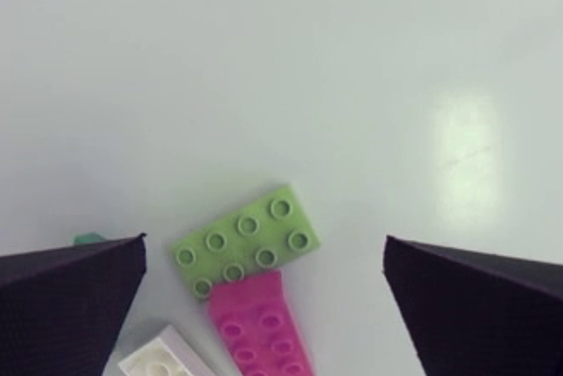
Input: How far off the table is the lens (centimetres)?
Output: About 19 cm.
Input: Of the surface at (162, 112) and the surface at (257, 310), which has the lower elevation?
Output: The surface at (162, 112).
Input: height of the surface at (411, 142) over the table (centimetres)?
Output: About 0 cm.
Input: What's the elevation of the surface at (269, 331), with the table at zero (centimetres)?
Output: About 3 cm.
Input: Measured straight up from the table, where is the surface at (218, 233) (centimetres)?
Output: About 2 cm.
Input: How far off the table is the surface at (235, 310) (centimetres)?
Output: About 4 cm.
